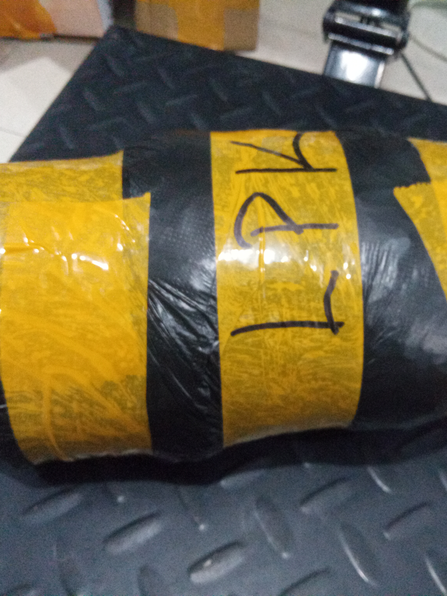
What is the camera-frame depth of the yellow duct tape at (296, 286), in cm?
25.4
